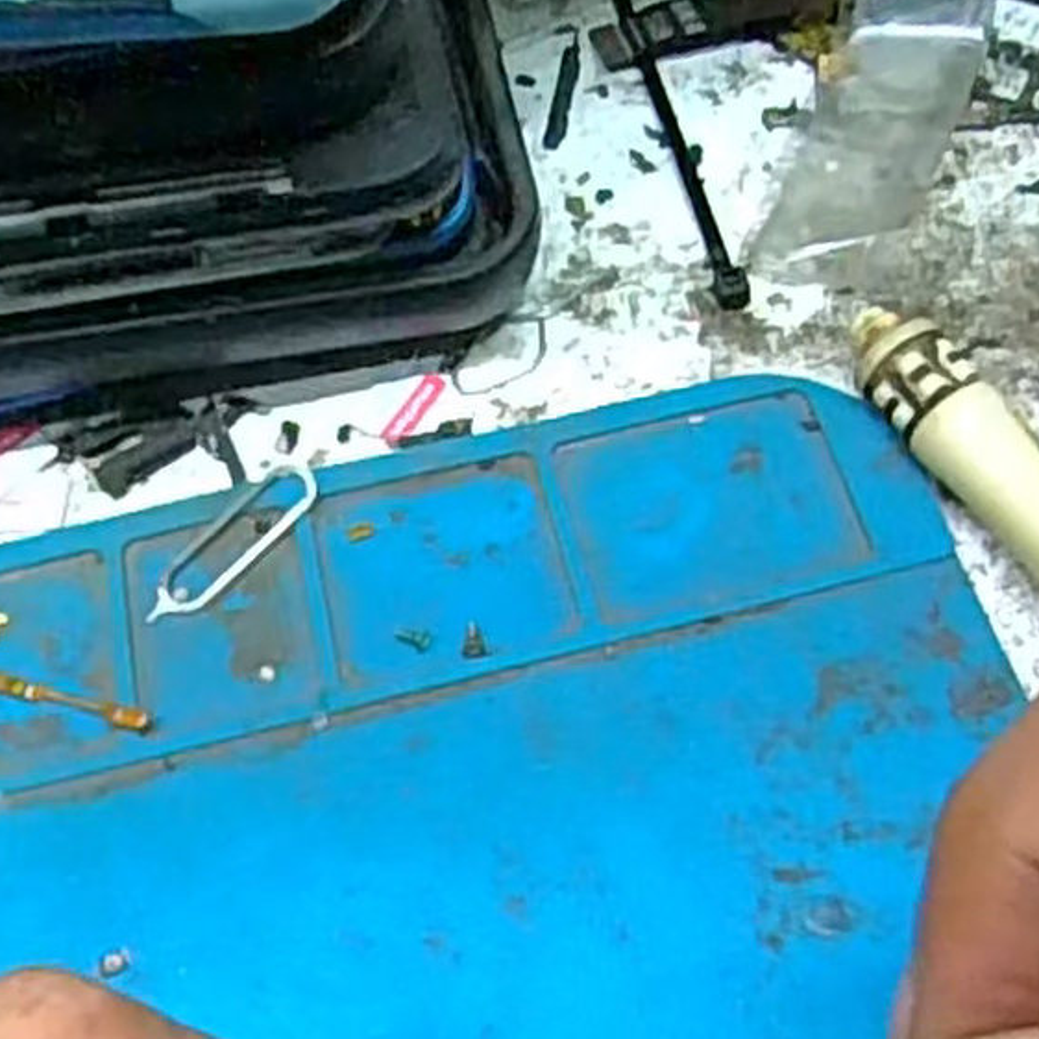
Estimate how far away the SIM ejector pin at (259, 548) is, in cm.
16.9
